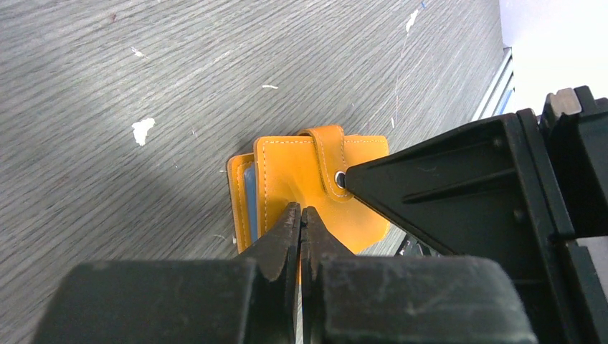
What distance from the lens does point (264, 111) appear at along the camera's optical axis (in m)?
0.15

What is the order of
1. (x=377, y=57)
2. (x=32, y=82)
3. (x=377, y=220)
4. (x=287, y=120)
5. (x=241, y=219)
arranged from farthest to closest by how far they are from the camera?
1. (x=377, y=57)
2. (x=377, y=220)
3. (x=287, y=120)
4. (x=241, y=219)
5. (x=32, y=82)

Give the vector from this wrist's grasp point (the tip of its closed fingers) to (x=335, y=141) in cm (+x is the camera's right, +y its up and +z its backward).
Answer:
(1.9, 3.5, -1.5)

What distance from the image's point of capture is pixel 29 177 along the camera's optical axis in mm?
91

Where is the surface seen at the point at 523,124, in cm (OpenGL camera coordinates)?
(8.1, 1.8, -11.3)

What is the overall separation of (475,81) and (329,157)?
0.32 m

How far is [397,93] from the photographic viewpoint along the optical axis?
24.5cm

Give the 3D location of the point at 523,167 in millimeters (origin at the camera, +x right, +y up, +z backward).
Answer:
(78, 2, -109)

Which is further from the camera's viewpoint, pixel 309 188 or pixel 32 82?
pixel 309 188

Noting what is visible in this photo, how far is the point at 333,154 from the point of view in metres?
0.16

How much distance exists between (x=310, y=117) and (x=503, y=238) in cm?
10.9

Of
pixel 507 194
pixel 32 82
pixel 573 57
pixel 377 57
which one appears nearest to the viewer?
pixel 32 82

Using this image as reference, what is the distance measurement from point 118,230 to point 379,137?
0.489ft

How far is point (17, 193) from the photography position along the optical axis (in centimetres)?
9.0

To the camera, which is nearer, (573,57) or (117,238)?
(117,238)

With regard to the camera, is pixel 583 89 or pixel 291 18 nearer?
pixel 583 89

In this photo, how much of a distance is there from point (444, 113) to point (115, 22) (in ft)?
0.98

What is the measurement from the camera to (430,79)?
28.9 cm

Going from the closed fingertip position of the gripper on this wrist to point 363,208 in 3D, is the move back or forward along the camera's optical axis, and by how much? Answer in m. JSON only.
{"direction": "forward", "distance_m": 0.035}

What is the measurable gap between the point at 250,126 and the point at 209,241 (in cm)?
5.6

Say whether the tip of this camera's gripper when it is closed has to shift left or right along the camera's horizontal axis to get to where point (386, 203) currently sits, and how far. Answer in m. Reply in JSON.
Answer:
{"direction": "right", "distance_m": 0.042}

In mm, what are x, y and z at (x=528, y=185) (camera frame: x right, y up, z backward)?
(78, -4, -106)

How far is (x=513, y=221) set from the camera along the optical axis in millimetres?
116

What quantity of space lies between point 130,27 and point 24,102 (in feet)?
0.13

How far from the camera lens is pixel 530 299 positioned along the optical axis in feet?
0.35

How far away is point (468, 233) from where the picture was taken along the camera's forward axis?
0.405ft

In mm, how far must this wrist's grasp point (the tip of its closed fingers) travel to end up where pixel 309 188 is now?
14
